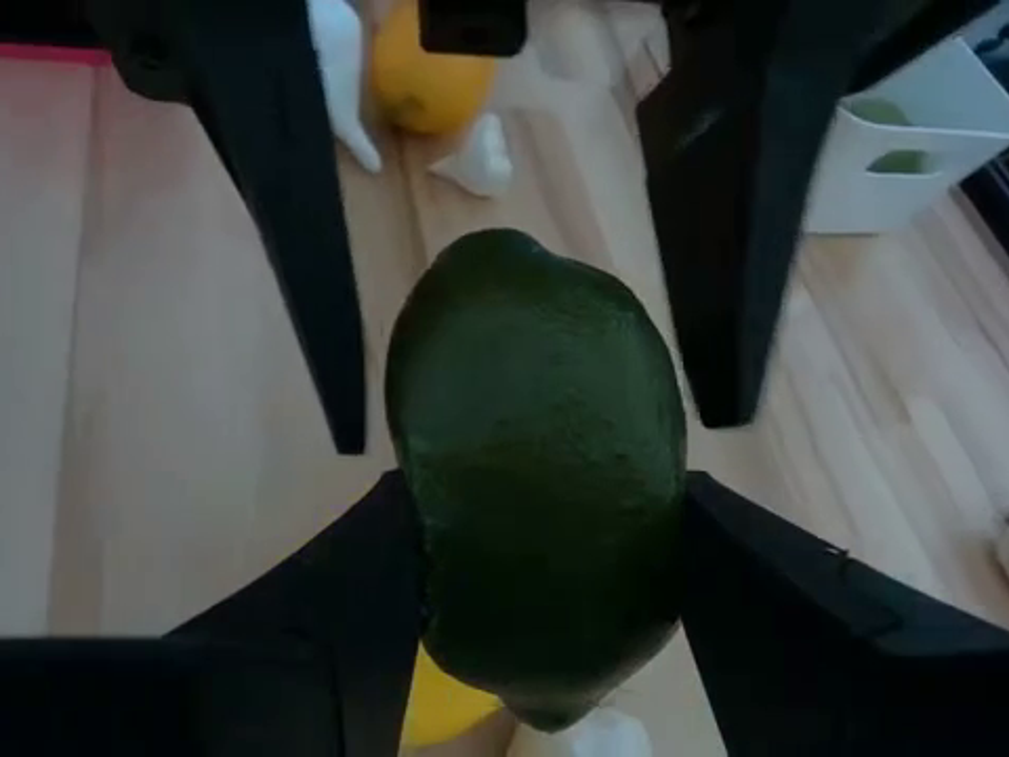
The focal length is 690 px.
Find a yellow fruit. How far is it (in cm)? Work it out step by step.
Position in the image: (431, 87)
Endpoints: (374, 40), (476, 115)
Apparent size = √((476 - 374)² + (115 - 40)²) = 127 px
Real size ≈ 5.6 cm
Depth = focal length × real size / apparent size = 690 × 5.6 / 127 = 30.4 cm
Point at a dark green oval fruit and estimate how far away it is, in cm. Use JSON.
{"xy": [534, 400], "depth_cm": 8.9}
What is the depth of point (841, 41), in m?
0.104
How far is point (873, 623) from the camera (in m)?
0.060
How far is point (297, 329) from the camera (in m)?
0.093
